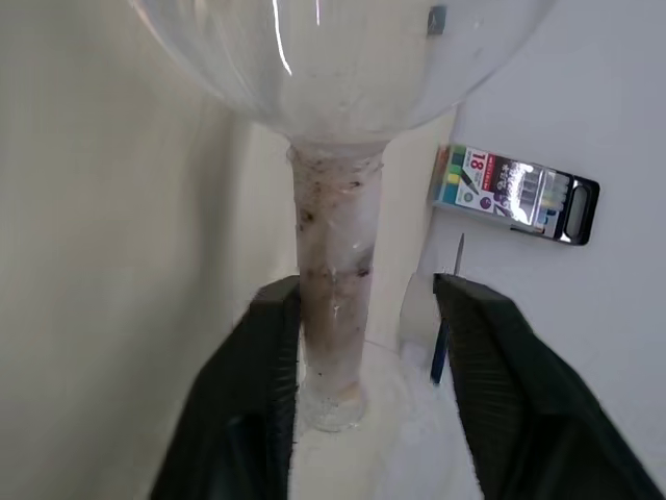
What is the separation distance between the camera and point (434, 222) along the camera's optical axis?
0.546 metres

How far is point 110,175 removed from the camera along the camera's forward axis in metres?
0.078

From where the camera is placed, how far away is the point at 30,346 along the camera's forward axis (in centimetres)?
7.0

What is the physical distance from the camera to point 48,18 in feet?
0.214

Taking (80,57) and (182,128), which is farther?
(182,128)

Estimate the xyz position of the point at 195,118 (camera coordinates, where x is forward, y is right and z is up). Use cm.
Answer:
(9.5, -3.0, 3.1)

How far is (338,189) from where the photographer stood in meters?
0.082

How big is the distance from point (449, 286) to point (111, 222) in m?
0.075

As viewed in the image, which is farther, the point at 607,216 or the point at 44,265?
the point at 607,216

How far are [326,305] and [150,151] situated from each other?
0.050 m

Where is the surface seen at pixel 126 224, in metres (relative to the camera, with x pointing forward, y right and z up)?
(0.083, -0.040, 0.005)

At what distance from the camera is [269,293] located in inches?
3.55

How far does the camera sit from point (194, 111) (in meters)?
0.094

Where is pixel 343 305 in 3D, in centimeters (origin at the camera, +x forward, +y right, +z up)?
(9.5, 0.4, -1.3)

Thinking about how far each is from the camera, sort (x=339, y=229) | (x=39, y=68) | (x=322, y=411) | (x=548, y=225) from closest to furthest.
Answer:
(x=39, y=68) < (x=339, y=229) < (x=322, y=411) < (x=548, y=225)

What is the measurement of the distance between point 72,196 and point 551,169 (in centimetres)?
51.6

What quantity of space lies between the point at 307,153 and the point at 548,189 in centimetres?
48.2

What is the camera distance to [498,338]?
2.80 inches

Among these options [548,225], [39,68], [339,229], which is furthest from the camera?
[548,225]

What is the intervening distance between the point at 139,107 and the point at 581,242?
1.706 ft

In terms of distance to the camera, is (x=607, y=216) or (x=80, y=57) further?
(x=607, y=216)

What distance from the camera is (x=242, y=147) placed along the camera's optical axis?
11.3 cm

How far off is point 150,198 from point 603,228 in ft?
1.876
